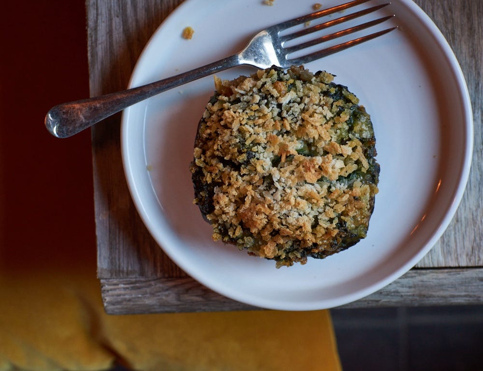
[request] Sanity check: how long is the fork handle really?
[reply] 10.6 centimeters
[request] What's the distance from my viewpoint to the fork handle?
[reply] 37.3 centimeters
